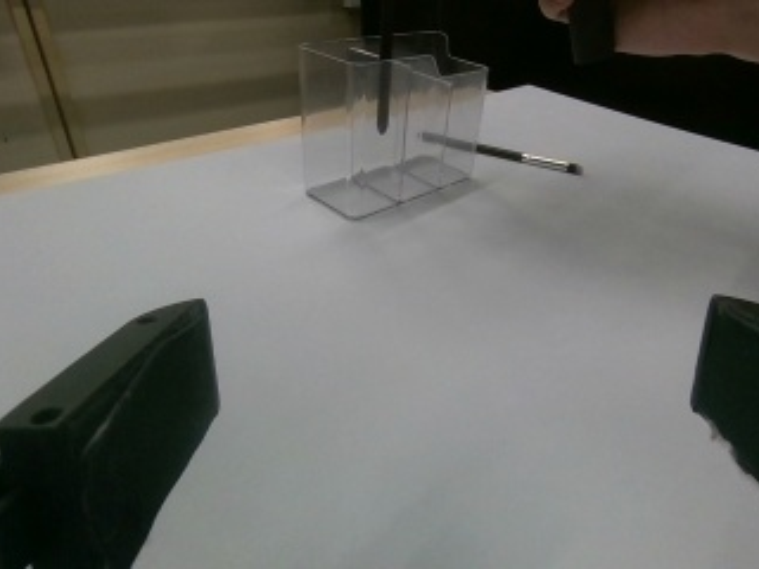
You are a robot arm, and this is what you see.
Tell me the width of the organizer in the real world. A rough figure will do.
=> approximately 128 mm
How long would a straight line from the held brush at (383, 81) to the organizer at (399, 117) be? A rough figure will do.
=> approximately 27 mm
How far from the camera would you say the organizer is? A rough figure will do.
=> approximately 324 mm
